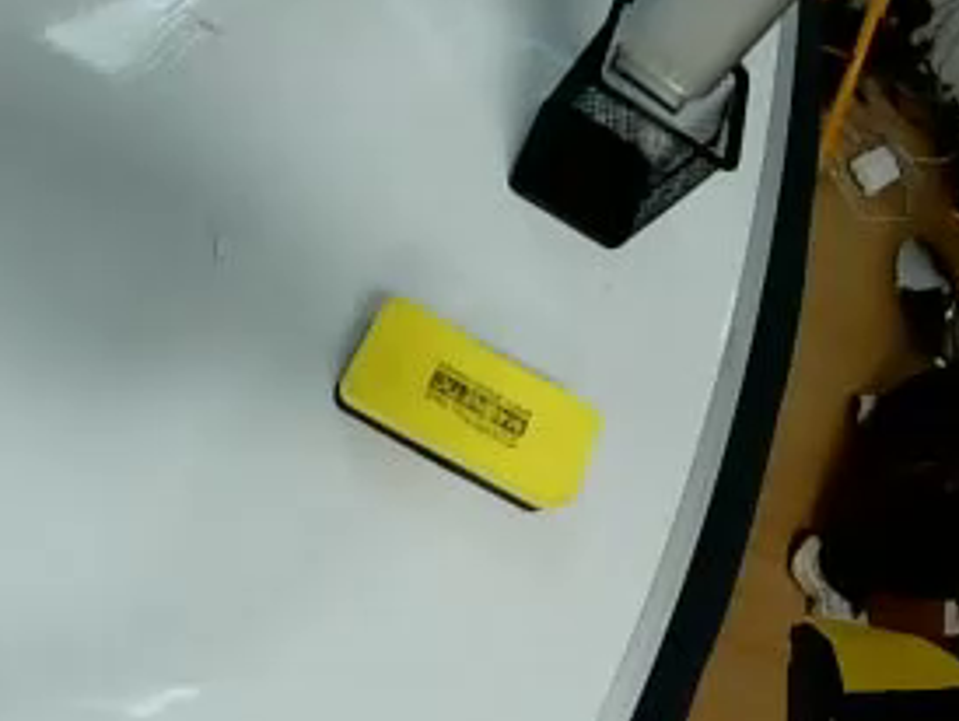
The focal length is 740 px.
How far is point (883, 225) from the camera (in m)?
1.64
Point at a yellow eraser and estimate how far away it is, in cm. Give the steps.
Location: (442, 393)
Endpoints: (362, 347), (582, 469)
Size in pixels = sqrt((582 - 362)**2 + (469 - 347)**2) = 252 px
True size ~ 10.7 cm
Depth = focal length * true size / size in pixels = 740 * 10.7 / 252 = 31.4 cm
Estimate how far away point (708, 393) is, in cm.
36.2
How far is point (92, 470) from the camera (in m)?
0.28
